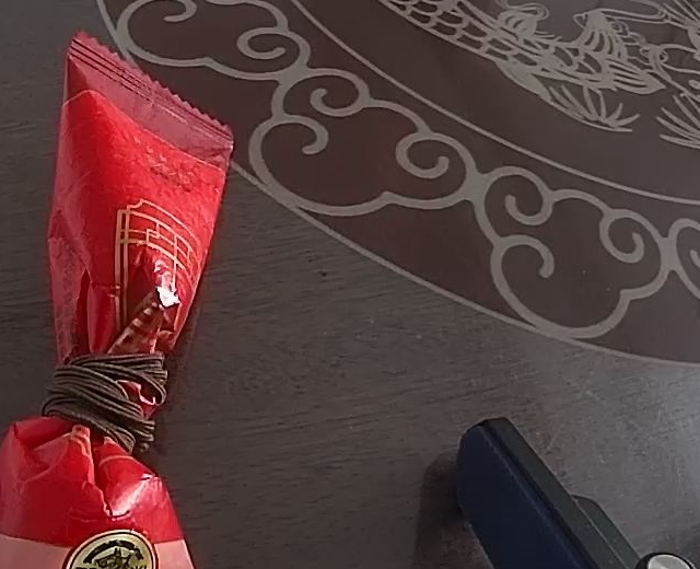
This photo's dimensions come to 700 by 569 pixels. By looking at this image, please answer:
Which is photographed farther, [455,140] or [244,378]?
[455,140]

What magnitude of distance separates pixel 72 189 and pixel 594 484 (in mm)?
118

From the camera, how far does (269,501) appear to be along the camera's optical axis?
0.382 ft

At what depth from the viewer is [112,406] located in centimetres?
9.7

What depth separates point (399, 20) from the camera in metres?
0.198

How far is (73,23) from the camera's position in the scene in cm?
17.1

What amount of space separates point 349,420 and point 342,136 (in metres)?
0.073

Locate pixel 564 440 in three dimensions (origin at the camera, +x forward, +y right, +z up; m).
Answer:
(0.136, 0.047, -0.032)

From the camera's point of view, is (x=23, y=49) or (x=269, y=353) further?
(x=23, y=49)

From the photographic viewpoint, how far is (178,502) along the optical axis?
0.113 m

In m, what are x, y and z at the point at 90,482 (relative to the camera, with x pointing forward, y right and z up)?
(0.086, -0.034, -0.028)

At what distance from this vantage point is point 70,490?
0.083 meters

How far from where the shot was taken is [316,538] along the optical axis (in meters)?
0.115

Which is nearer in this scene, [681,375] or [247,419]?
[247,419]

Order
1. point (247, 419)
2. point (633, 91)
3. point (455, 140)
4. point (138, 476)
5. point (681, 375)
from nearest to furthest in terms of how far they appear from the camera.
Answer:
point (138, 476), point (247, 419), point (681, 375), point (455, 140), point (633, 91)

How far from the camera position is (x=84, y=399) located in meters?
0.096

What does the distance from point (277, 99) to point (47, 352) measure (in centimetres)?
8.7

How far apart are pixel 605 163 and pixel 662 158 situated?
2.5 centimetres

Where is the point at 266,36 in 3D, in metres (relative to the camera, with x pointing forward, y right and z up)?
(0.181, -0.022, 0.070)

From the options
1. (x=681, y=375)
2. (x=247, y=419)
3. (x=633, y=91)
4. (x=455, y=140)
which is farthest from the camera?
(x=633, y=91)

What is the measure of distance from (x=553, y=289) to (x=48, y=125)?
128mm

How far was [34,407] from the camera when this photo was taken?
0.115 meters

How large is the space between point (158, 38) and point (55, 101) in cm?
3.6
